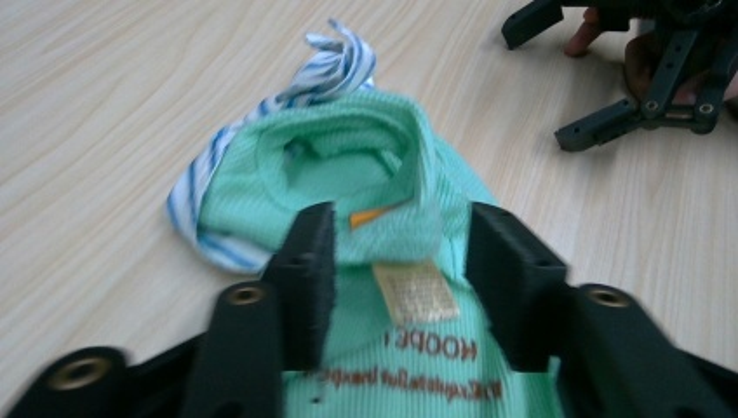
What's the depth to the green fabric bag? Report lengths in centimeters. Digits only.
17

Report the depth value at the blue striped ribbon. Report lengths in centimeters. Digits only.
19

